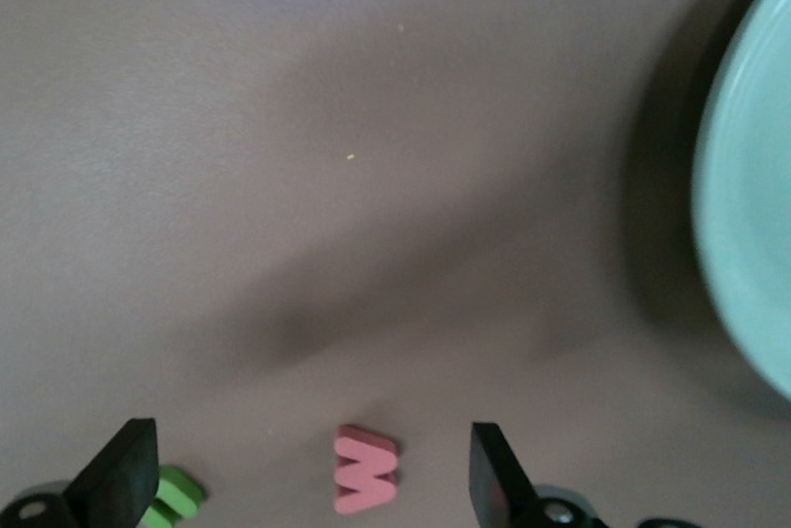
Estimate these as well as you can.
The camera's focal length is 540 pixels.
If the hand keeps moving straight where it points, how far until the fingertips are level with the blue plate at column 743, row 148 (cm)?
1.6
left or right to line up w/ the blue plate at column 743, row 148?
right
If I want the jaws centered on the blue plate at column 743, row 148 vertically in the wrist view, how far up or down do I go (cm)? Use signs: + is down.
-8.8
